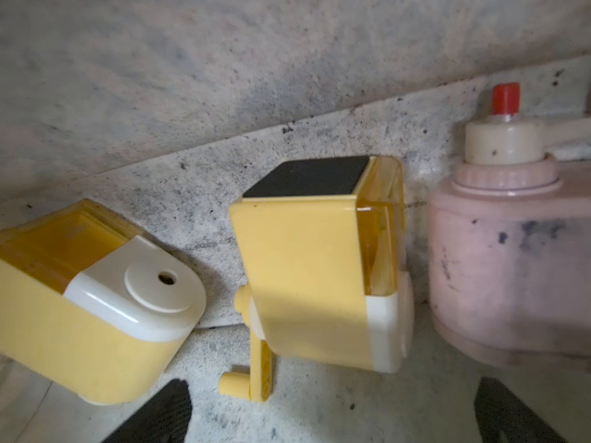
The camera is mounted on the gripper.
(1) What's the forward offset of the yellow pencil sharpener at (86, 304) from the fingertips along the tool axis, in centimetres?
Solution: 3.5 centimetres
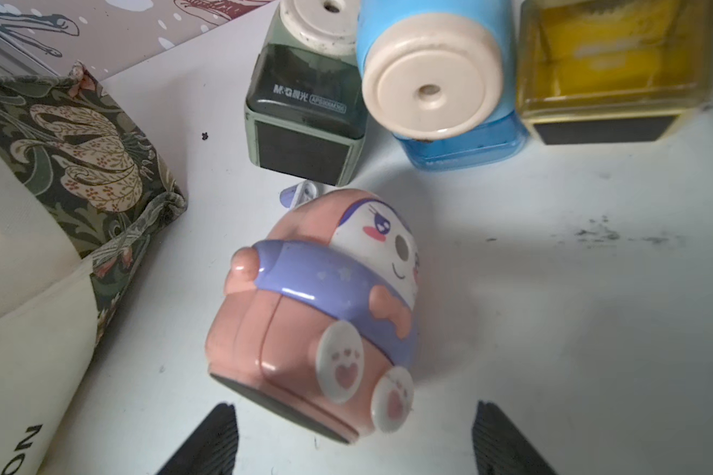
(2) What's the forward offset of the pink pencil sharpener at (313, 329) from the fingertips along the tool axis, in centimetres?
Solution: 1.5 centimetres
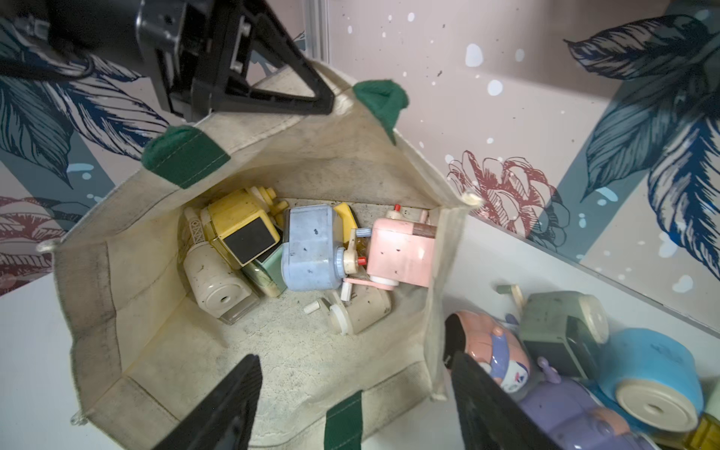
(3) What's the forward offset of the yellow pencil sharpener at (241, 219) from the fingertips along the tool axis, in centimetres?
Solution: 17.2 centimetres
